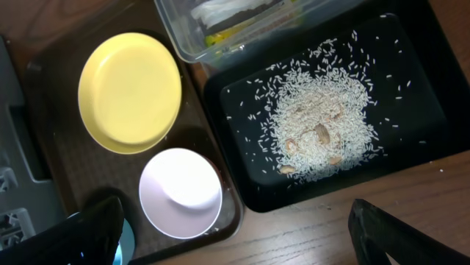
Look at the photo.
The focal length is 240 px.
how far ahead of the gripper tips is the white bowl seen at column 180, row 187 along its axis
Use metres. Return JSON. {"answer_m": 0.220}
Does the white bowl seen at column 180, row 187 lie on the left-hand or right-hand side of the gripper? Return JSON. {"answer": "left"}
